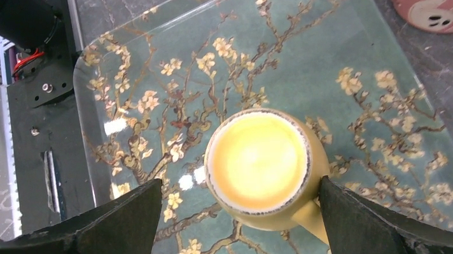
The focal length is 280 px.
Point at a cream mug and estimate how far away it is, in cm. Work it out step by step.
Position in the image: (265, 155)
Opposite edges: (205, 156), (319, 180)
Apparent span = √((319 - 205)² + (180 - 156)²) = 116 px
Physical span ≈ 6.1 cm
Depth = focal length · physical span / apparent span = 280 · 6.1 / 116 = 14.7 cm
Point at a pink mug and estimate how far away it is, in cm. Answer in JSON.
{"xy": [439, 16], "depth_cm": 21.2}
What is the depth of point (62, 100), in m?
0.321
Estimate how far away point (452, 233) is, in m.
0.078
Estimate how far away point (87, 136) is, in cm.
28.6
